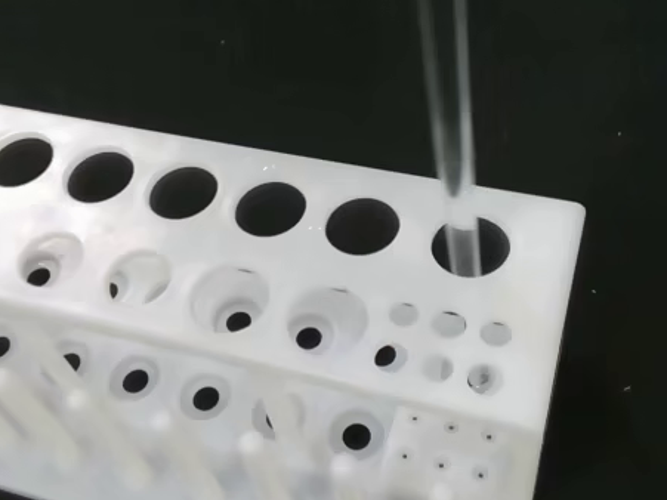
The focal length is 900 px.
which one is more distant the point at [265, 244] or the point at [119, 499]
A: the point at [265, 244]
B: the point at [119, 499]
-> B
Check whether the point at [19, 163] lies at a greater depth than the point at [68, 354].
A: Yes
B: No
-> B
What is the true 3D distance from the point at [119, 499] to the point at [3, 281]?
A: 4 cm
B: 2 cm
C: 9 cm
D: 1 cm
-> C
Estimate the distance from the camera to the point at [261, 354].
A: 25 cm
B: 5 cm
C: 11 cm
-> A
Which is the closer of the two, the point at [3, 281] or the point at [645, 61]?
A: the point at [645, 61]
B: the point at [3, 281]
-> B
Judging from the image, how far is the point at [645, 61] from the point at [265, 244]?
A: 43 cm
B: 6 cm
C: 12 cm
D: 23 cm
-> D
For the log: distance between the point at [261, 354] and the point at [19, 163]?
A: 59 cm
B: 35 cm
C: 12 cm
D: 20 cm
-> C
